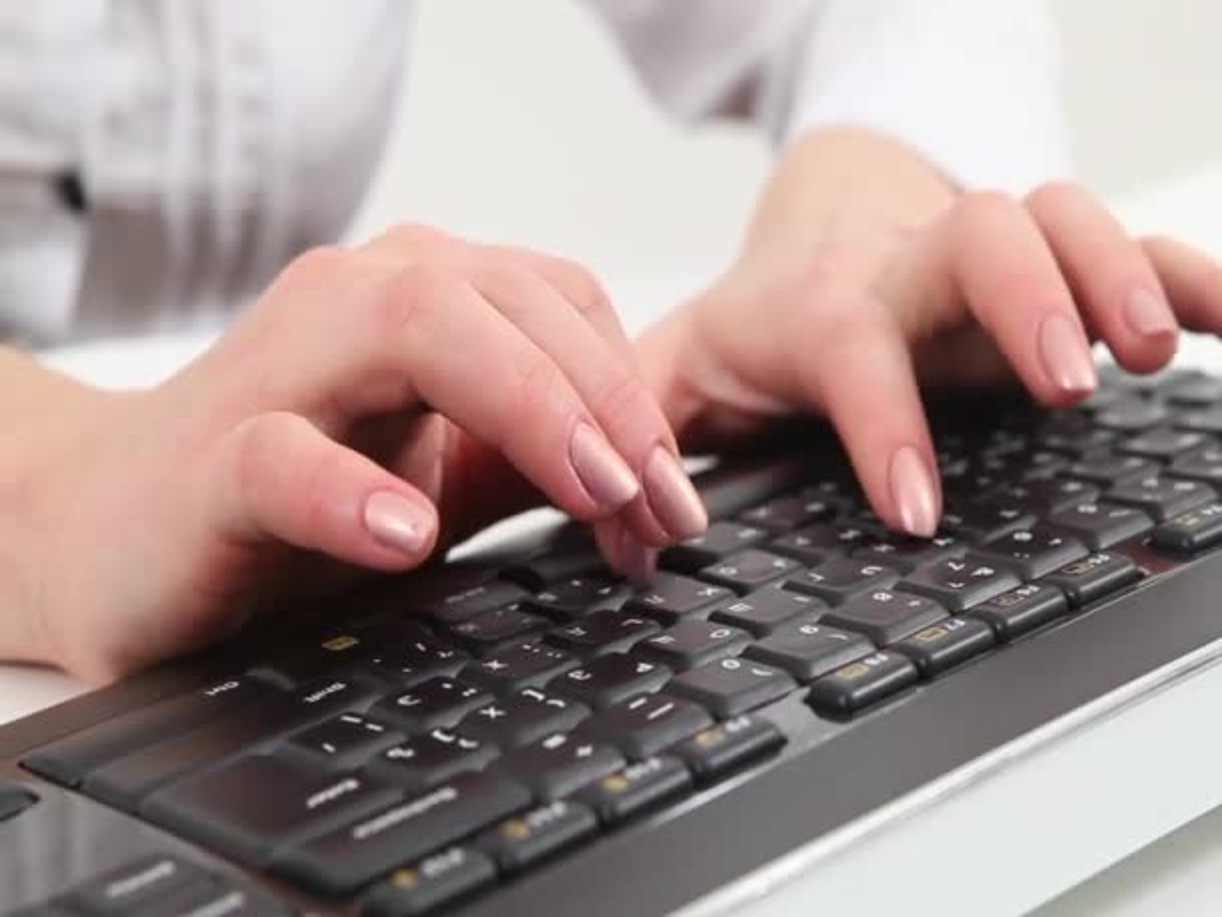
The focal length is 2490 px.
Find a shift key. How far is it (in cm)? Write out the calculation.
Location: (222, 741)
Edge pixels: (85, 793), (364, 686)
Span in the image = √((364 − 85)² + (793 − 686)²) = 299 px
Real span ≈ 4.5 cm
Depth = focal length × real span / span in the image = 2490 × 4.5 / 299 = 37.5 cm
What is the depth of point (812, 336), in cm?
53.3
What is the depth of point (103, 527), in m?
0.437
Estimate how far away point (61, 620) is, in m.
0.440
